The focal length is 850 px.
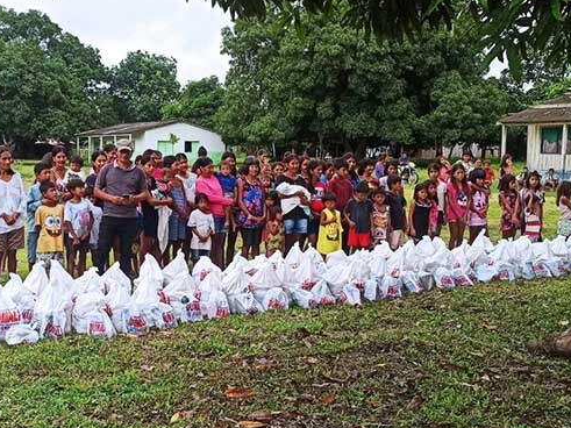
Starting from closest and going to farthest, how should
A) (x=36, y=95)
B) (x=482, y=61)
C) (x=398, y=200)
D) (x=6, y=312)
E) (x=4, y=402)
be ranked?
(x=482, y=61) → (x=4, y=402) → (x=6, y=312) → (x=398, y=200) → (x=36, y=95)

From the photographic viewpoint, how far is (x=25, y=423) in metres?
4.23

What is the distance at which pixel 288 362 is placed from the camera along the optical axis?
18.2 feet

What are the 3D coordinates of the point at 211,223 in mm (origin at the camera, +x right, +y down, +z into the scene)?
(-786, 104, 8929)

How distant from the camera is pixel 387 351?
5883 millimetres

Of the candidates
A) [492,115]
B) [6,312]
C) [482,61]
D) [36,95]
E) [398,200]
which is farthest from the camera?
[36,95]

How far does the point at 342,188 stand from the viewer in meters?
10.1

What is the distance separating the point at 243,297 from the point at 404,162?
22.5m

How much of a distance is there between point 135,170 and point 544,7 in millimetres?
5639

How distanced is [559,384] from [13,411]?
321 centimetres

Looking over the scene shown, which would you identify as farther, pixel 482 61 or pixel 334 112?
pixel 334 112

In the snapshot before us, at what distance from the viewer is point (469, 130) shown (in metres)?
33.2

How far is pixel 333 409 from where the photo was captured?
462 cm

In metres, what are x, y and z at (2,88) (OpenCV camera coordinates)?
(-14.95, -6.64, 43.76)

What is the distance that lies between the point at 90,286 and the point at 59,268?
280mm

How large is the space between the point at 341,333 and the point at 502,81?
39727 millimetres

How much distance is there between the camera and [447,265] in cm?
875

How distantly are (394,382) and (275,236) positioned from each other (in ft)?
15.7

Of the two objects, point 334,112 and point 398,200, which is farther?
point 334,112

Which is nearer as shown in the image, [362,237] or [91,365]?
[91,365]

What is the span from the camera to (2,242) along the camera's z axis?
795 cm

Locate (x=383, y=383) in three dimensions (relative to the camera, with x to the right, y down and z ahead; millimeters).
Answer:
(573, 1004, 5143)

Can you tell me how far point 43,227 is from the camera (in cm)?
816
